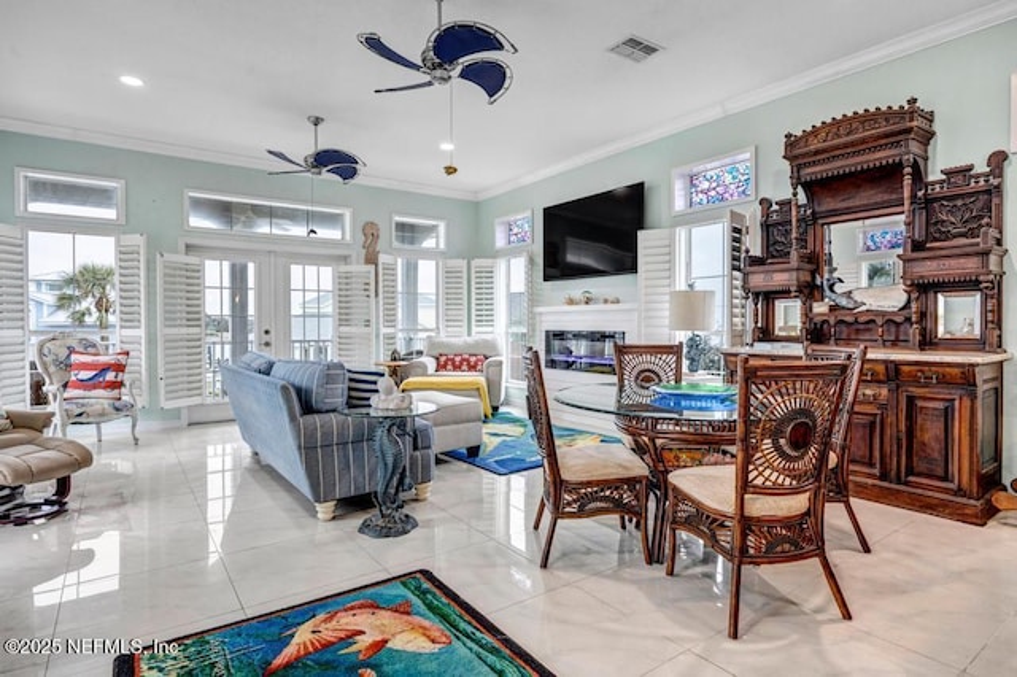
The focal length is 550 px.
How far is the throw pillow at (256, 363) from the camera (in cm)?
411.9
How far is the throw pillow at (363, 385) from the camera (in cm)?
368.6
